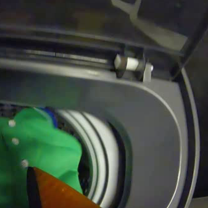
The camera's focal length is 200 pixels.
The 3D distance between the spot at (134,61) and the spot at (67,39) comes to 0.075 m.
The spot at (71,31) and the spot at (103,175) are 0.203 m apart.
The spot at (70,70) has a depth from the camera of 0.189 m.
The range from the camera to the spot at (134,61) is 0.205 m.
